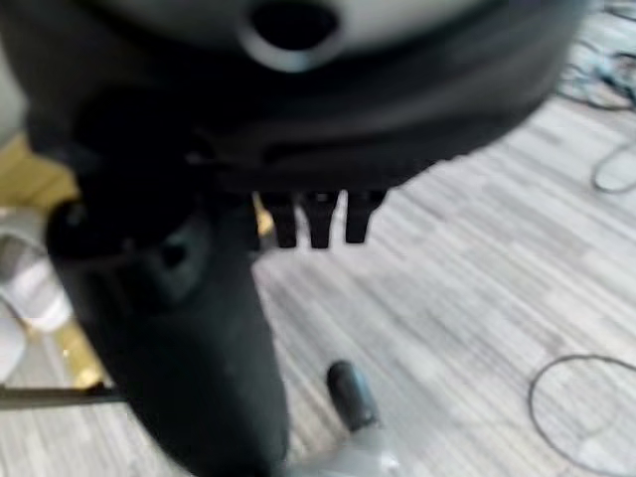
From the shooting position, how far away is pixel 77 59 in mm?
42

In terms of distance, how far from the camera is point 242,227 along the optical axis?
0.076 meters

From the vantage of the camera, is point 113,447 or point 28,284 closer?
point 28,284

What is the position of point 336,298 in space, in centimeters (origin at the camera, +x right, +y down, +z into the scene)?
(3.8, 10.1, 59.4)

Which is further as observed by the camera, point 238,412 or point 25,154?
point 25,154

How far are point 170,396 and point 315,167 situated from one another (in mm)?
64

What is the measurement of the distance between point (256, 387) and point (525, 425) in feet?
1.841

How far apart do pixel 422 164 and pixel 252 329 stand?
0.194 ft

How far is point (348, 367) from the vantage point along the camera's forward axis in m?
0.527

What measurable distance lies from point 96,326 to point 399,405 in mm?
538

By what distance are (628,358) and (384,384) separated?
0.390m

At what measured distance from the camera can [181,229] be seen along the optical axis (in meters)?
0.058

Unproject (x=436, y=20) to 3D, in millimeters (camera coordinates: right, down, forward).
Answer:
(17, -33, 43)

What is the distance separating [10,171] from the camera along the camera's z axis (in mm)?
422

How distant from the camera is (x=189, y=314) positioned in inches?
2.52

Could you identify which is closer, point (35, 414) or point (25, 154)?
point (25, 154)

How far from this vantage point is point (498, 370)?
499 millimetres

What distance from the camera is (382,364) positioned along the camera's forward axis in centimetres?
53.1

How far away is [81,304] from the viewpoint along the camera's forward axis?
0.059m

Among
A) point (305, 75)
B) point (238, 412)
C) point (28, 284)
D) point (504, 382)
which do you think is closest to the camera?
point (305, 75)

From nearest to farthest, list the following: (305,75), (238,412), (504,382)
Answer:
(305,75) → (238,412) → (504,382)

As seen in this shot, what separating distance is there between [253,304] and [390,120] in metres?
0.057

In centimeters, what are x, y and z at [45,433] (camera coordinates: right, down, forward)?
(-55.8, 38.2, 60.2)
